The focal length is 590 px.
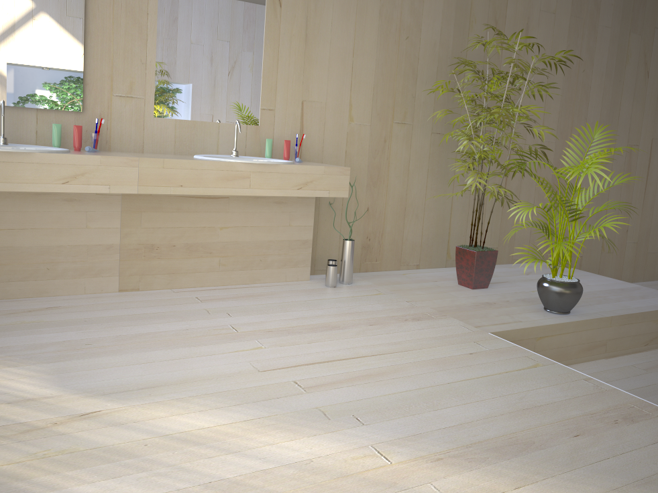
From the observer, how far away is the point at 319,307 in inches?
130

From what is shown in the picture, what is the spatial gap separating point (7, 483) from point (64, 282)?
1.78 meters

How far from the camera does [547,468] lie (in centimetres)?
180

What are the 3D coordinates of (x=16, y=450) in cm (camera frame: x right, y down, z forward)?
(-87, 57, 169)

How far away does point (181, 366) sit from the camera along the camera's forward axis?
2.36 m

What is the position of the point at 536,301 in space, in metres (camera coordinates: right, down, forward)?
(1.33, 0.35, 3.82)

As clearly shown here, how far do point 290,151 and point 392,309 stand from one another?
1.22 m

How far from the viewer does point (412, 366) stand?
8.32ft

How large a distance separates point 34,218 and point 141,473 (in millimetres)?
1887

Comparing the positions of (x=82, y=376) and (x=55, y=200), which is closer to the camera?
(x=82, y=376)

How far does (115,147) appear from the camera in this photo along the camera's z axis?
3281 mm

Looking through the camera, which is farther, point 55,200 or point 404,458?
point 55,200

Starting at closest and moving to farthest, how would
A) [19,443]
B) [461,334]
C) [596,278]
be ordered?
[19,443] → [461,334] → [596,278]

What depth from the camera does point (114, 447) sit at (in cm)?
174

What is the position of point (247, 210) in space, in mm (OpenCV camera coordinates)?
(-498, -219, 3605)

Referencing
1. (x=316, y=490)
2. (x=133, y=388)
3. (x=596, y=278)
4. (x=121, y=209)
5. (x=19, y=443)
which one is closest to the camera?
(x=316, y=490)

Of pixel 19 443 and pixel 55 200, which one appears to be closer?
pixel 19 443

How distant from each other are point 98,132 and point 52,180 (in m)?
0.54

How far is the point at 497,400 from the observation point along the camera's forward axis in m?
2.26

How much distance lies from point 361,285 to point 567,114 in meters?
2.57

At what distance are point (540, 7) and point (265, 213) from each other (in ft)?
9.48

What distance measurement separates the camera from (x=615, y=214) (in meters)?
5.62

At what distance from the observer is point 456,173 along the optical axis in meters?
4.55
